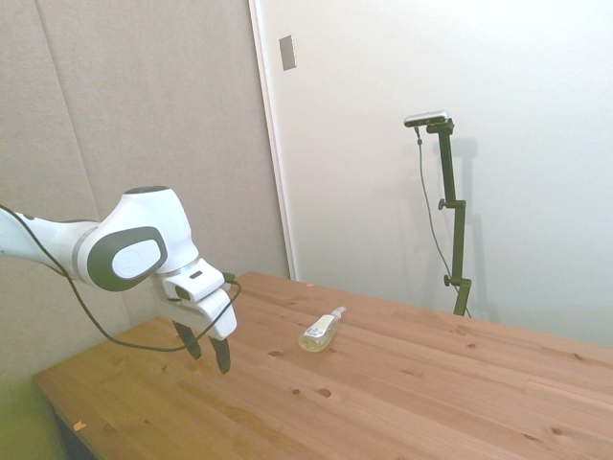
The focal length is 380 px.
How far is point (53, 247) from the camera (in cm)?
56.9
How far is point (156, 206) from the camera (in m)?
0.577
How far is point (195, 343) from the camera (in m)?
0.740
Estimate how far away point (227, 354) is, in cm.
68.3
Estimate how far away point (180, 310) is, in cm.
67.0
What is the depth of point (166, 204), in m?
0.587
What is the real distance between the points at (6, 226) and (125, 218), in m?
0.149
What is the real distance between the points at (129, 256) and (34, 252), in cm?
14.7
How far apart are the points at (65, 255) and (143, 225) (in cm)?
12.2
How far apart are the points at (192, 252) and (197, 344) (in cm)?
21.8
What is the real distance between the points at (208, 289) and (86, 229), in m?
0.199
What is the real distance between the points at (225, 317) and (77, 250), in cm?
23.6
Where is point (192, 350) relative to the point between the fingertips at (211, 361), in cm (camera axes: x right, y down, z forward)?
-4.0, -1.8, 1.3
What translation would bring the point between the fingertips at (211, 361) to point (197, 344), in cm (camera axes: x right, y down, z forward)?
-3.2, -2.6, 2.2
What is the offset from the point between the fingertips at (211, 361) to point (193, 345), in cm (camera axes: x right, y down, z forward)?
-3.7, -2.6, 1.5
